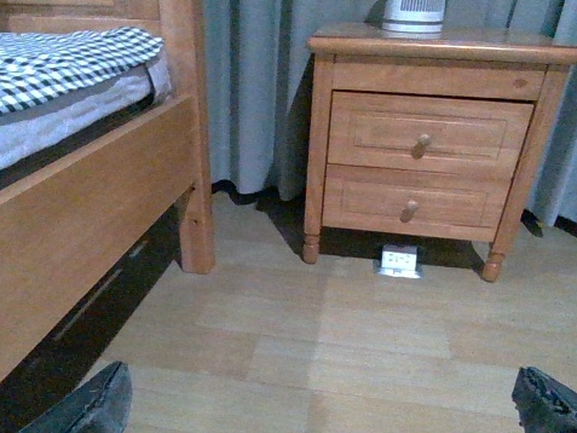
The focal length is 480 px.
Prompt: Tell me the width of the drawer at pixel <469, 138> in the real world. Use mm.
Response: That'd be about 137 mm.

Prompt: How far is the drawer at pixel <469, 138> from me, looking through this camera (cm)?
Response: 92.6 cm.

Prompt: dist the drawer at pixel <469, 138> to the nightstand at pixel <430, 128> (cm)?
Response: roughly 7.8 cm

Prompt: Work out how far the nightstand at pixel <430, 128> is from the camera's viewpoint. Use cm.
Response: That's 93.1 cm.

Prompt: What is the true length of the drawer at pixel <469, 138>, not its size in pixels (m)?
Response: Probably 0.365 m.

